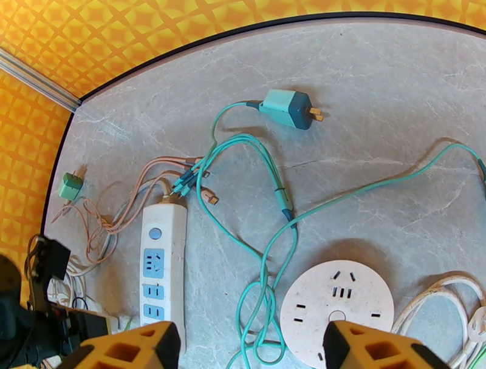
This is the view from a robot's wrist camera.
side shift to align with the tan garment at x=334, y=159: Not in view
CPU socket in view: No
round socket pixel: x=337, y=300
